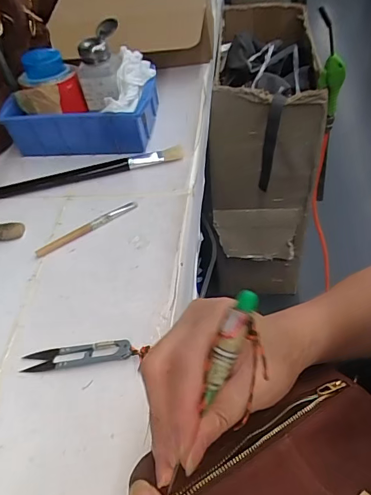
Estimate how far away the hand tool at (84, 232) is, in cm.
47.7
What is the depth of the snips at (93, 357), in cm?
37.3
